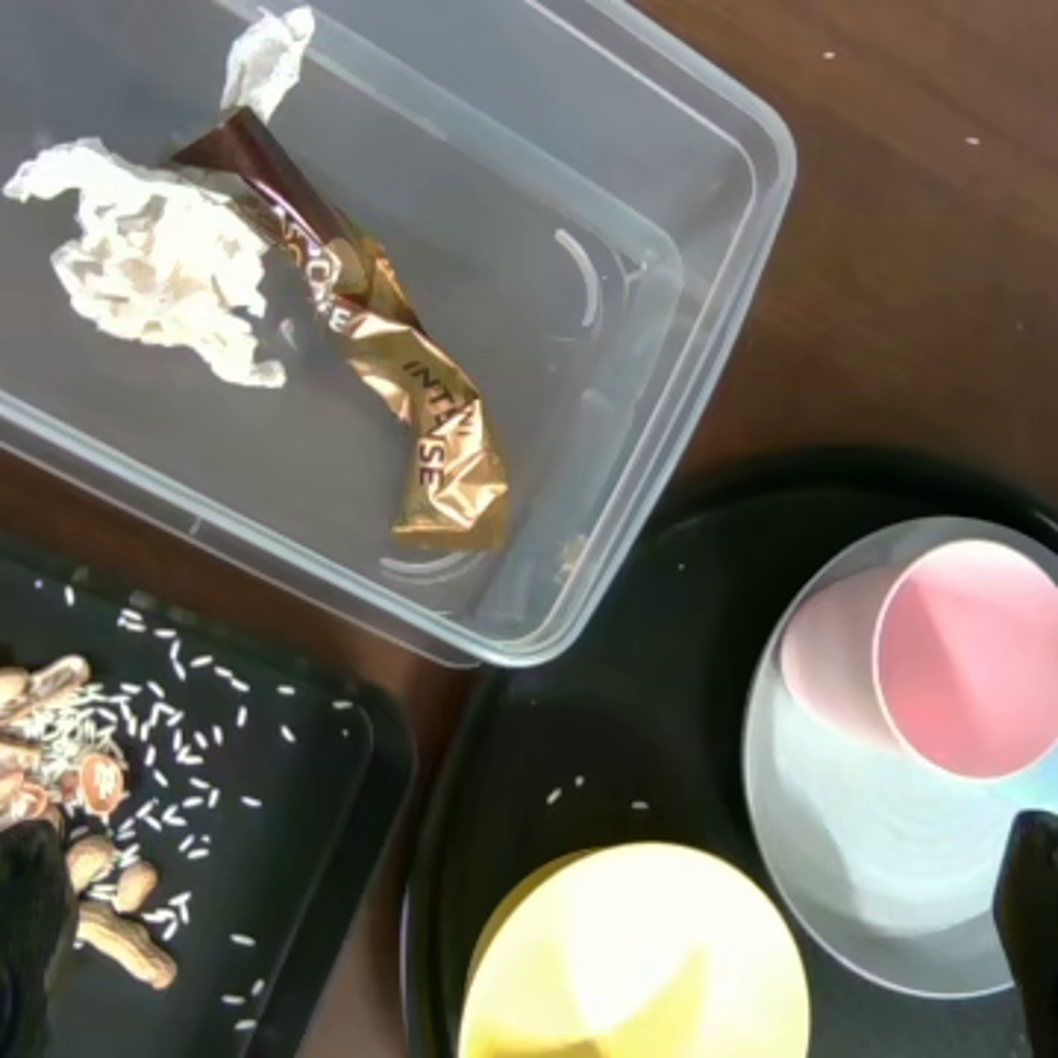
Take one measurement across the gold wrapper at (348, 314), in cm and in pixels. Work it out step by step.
Physical size ≈ 15.9 cm
Edge pixels: (231, 112), (486, 549)
Apparent size = √((486 − 231)² + (549 − 112)²) = 506 px
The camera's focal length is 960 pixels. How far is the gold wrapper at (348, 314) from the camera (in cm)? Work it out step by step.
Distance = focal length × physical size / apparent size = 960 × 15.9 / 506 = 30.2 cm
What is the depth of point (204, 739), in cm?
32.3
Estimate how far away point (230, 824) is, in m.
0.323
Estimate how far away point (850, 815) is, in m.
0.381
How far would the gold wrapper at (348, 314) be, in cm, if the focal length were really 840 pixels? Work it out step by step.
Distance = focal length × physical size / apparent size = 840 × 15.9 / 506 = 26.4 cm
